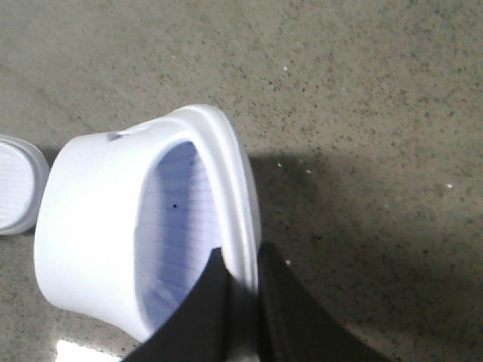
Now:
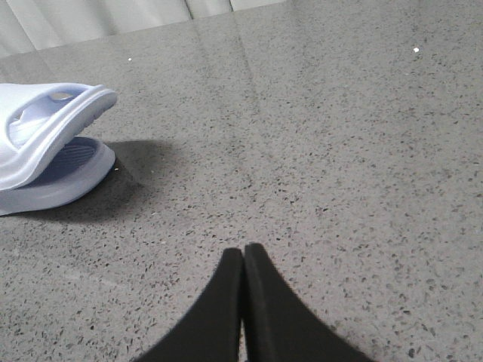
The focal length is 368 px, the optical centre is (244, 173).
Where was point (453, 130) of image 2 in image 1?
[448, 126]
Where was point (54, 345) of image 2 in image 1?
out of view
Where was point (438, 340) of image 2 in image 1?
out of view
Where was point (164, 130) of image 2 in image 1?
hidden
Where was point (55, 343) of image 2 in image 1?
out of view
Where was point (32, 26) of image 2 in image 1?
out of view
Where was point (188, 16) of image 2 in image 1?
out of view
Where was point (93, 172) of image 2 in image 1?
hidden
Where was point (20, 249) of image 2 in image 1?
hidden
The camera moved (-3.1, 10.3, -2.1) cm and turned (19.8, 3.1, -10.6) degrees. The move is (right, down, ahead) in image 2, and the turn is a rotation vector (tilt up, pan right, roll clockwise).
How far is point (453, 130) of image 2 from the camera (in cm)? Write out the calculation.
In image 1: (448, 126)
Lens distortion: small
Without the rotation = (448, 126) rotated by (-19.8, -3.1, 10.6) degrees = (422, 291)
Shift in y = 291 - 130 = 161 px
Pixels from centre = 291 - 173 = 118 px
Depth = (focal length * move down - pixels from centre * move ahead) / shift = (368 * 10.3 - 118 * (-2.1)) / 161 = (3790.4 - (-247.8)) / 161 = 4038.2 / 161 = 25.1 cm
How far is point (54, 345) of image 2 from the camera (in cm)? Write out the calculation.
In image 1: out of view, so can't triangulate
Estimated depth ≈ 21.2 cm
